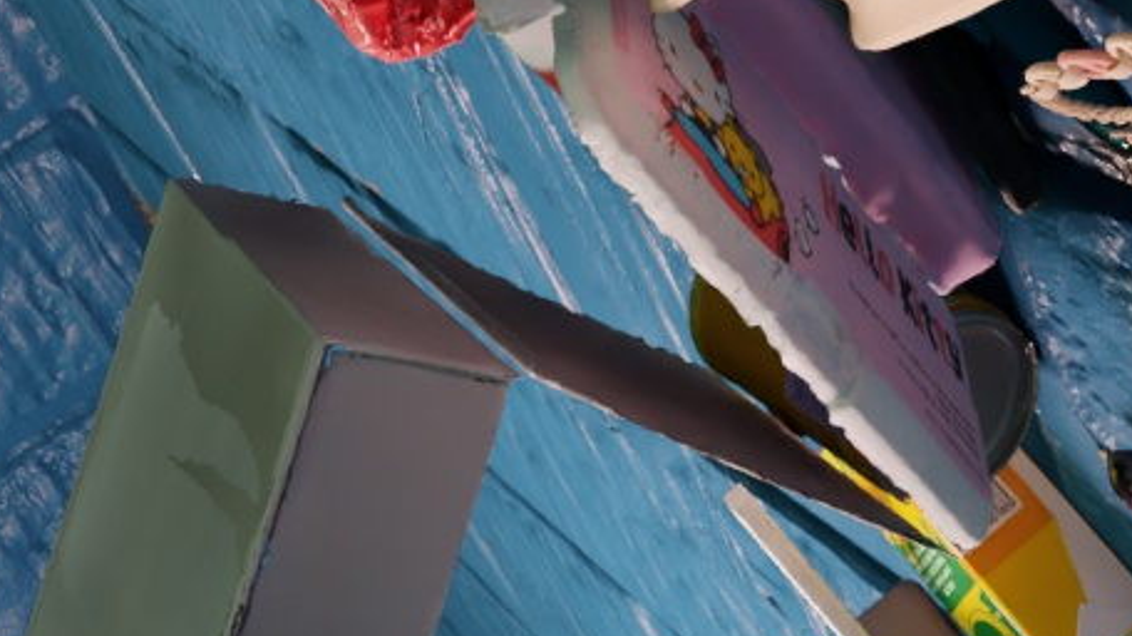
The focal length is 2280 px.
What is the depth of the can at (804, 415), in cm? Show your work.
Edges: (693, 345), (1034, 365)
Real size ≈ 10.9 cm
Apparent size = √((1034 - 693)² + (365 - 345)²) = 342 px
Depth = focal length · real size / apparent size = 2280 · 10.9 / 342 = 72.7 cm
